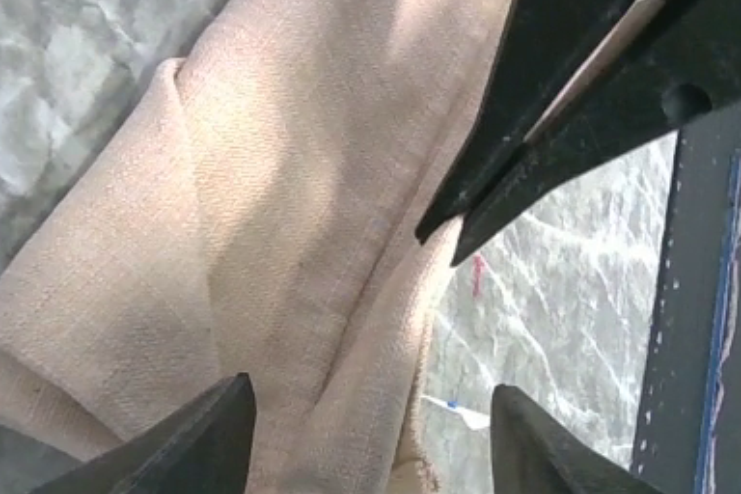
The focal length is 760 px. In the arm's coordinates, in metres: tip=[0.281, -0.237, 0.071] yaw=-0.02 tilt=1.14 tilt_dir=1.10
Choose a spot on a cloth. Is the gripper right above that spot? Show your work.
Cloth: at (234, 240)
Where the gripper would land: (212, 394)
Offset right in the picture ≈ 0.000 m
Offset up in the picture ≈ 0.040 m
Picture right, in the arm's axes = (cos(yaw), sin(yaw)) = (cos(-0.02), sin(-0.02)) = (1.000, -0.020)
Picture up, in the arm's axes = (-sin(yaw), cos(yaw)) = (0.020, 1.000)
Move = offset right × picture right + offset up × picture up = 0.000 × (1.000, -0.020) + 0.040 × (0.020, 1.000) = (0.001, 0.040) m
New position = tip + move = (0.281, -0.237) + (0.001, 0.040) = (0.282, -0.197) m
Distance to move = √(0.001² + 0.040²) = 0.040 m
Lined up (within 0.02 m)? 0.040 ≥ 0.02, so no
